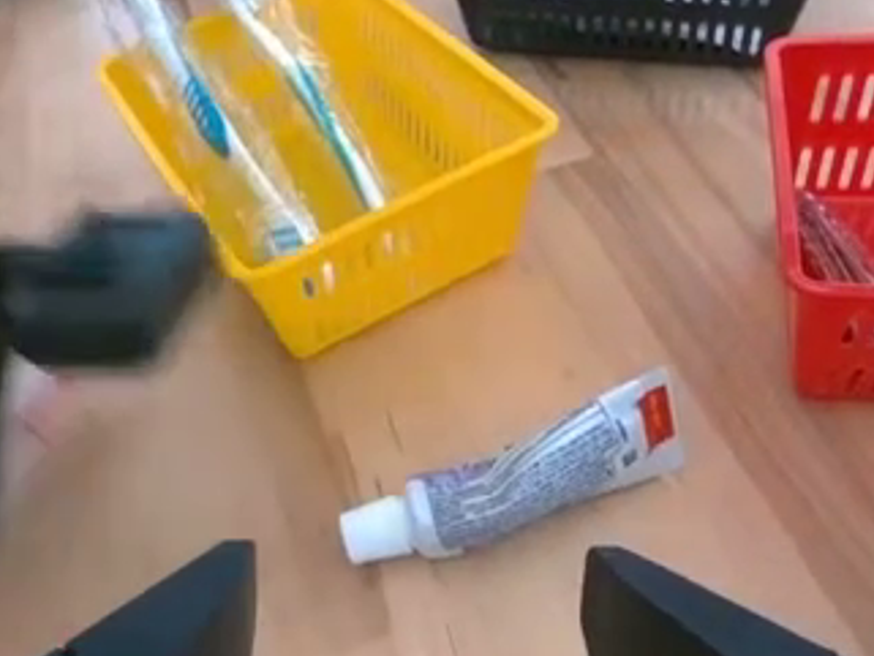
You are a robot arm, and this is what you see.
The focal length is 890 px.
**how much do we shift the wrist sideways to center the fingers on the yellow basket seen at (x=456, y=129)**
It's 0.026 m to the right.

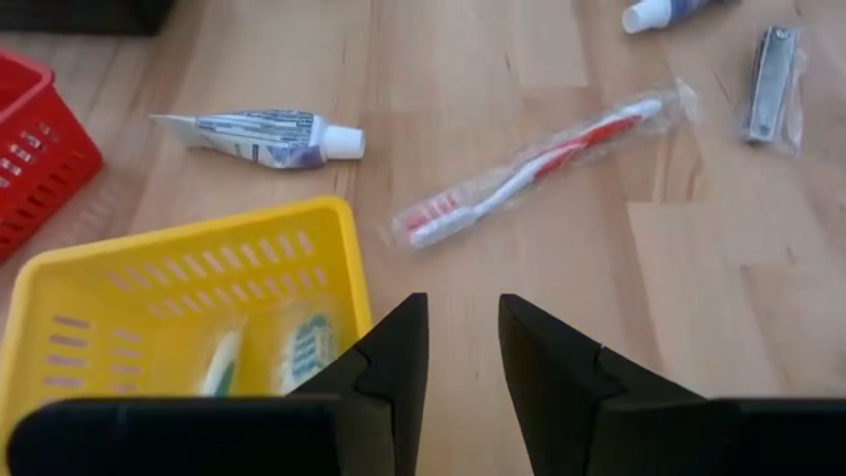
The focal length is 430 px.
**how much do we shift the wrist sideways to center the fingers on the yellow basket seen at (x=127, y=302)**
It's 0.127 m to the left.

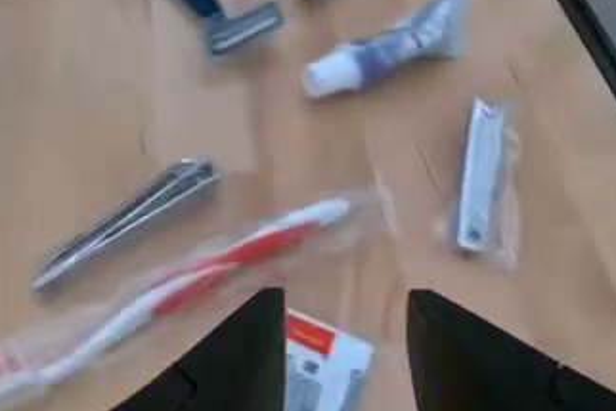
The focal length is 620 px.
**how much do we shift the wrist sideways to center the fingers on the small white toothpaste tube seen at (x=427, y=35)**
It's 0.053 m to the right.

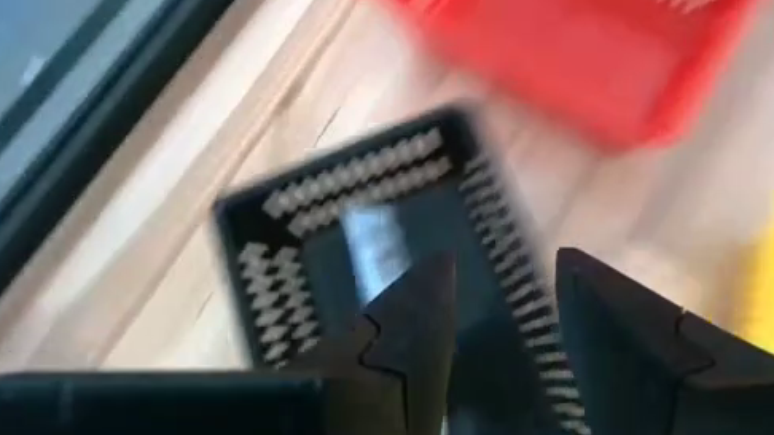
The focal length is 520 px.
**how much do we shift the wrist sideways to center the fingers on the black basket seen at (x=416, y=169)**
It's 0.030 m to the left.

